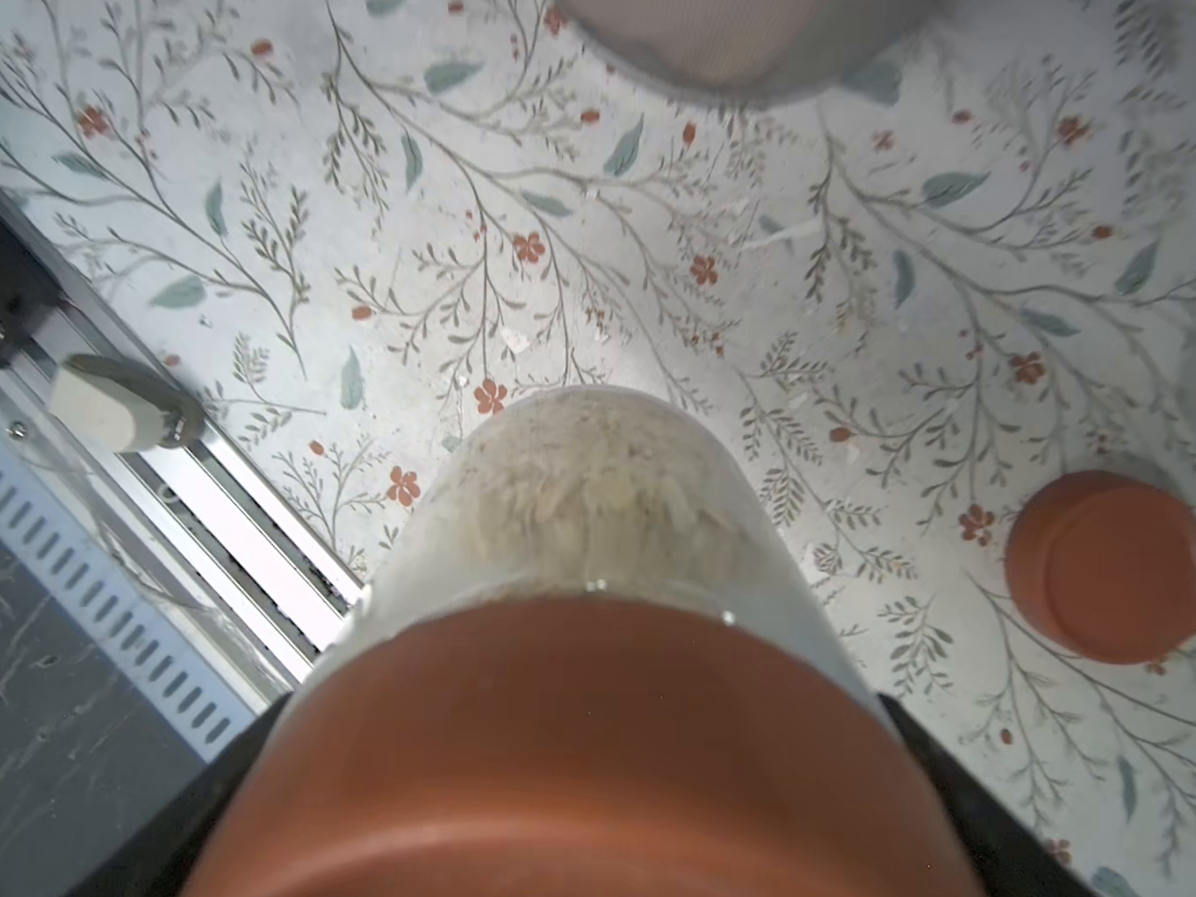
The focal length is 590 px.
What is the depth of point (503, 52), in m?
0.294
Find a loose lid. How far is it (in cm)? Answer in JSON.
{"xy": [1108, 563], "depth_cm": 27.5}
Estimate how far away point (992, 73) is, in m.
0.282
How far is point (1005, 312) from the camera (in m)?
0.289
